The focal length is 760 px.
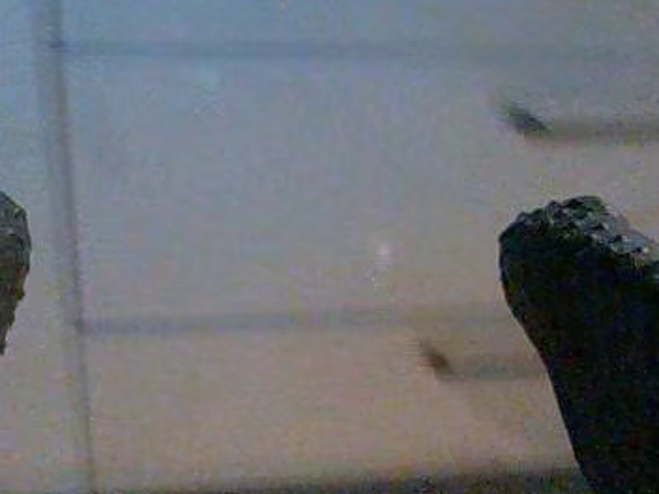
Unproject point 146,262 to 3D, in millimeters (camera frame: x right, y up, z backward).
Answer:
(-145, -13, -588)

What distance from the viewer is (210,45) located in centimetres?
47.5

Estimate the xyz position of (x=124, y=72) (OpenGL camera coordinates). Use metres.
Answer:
(-0.135, 0.115, -0.475)

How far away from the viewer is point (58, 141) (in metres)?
0.50

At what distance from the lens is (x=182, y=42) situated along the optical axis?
470mm

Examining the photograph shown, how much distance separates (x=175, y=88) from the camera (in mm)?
491

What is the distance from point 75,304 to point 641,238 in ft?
1.87

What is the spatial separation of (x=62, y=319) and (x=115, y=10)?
0.915ft

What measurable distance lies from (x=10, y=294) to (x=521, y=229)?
6.7cm

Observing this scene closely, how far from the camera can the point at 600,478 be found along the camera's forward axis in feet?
0.30

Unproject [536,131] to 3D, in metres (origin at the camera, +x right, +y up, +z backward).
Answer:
(0.151, 0.087, -0.578)

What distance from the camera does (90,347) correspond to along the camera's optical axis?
2.095 ft

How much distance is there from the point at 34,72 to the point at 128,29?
0.07 metres

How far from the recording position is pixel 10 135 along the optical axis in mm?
487

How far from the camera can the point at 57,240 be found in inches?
21.83

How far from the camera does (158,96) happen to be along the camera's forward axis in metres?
0.49
